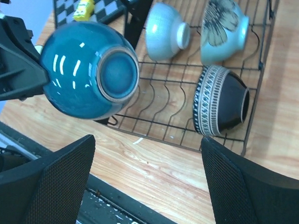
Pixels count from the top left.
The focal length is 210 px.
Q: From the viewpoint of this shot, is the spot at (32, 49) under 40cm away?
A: Yes
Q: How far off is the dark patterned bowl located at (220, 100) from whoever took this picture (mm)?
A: 281
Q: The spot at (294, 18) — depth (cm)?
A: 37.6
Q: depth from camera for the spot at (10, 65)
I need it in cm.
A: 25.2
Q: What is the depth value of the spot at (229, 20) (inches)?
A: 12.4
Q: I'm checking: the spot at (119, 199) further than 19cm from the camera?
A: Yes
